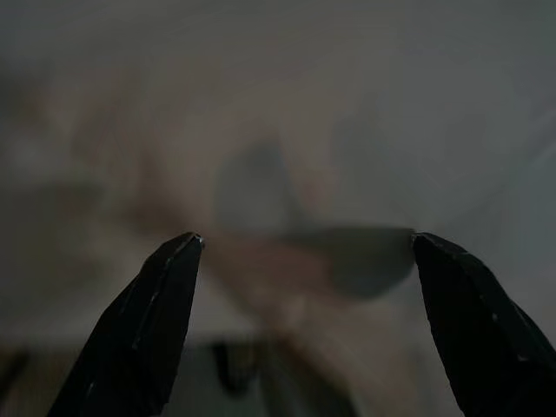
Comparing point x=165, y=284 with point x=404, y=219, the object at greater depth is point x=404, y=219.
The distance between the lens and point x=446, y=363 is three inches.
The direct distance between point x=142, y=269 and point x=446, y=363 works out to three inches.
Relative to the camera, point x=173, y=333 sits at a depth of three inches.
Between point x=373, y=303 and point x=142, y=269, the object deeper in the scene is point x=373, y=303.
Point x=361, y=288 sits five inches from the camera.
From point x=165, y=284 to point x=404, y=219 it is three inches.
